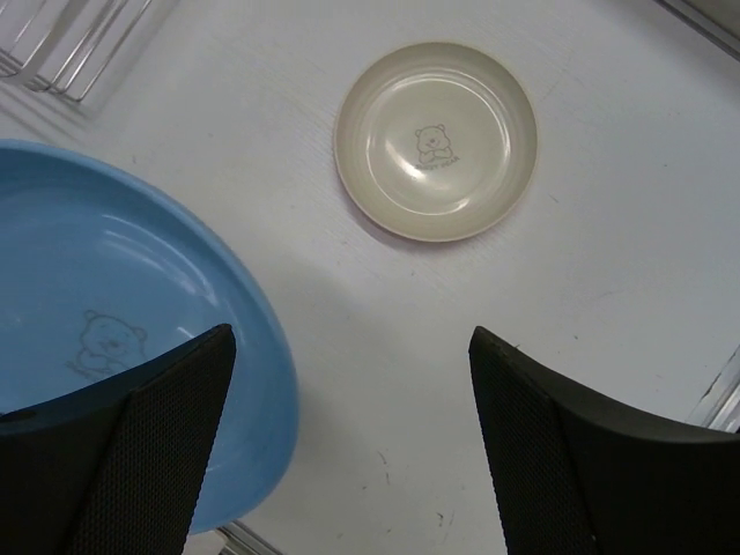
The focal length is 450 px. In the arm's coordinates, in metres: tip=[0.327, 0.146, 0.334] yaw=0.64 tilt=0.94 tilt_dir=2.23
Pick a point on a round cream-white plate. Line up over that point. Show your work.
Round cream-white plate: at (436, 139)
Where the gripper would land: (369, 315)
Gap right in the picture: about 0.068 m
Gap up in the picture: about 0.183 m
Picture right, in the arm's axes = (cos(yaw), sin(yaw)) = (cos(0.64), sin(0.64)) = (0.802, 0.597)
Picture up, in the arm's axes = (-sin(yaw), cos(yaw)) = (-0.597, 0.802)
Move = gap right * picture right + gap up * picture up = 0.068 * (0.802, 0.597) + 0.183 * (-0.597, 0.802) = (-0.055, 0.187) m
New position = tip + move = (0.327, 0.146) + (-0.055, 0.187) = (0.272, 0.333) m
Length of the move = sqrt((-0.055)^2 + 0.187^2) = 0.195 m
Already lined up (within 0.02 m)? 0.195 >= 0.02, so no
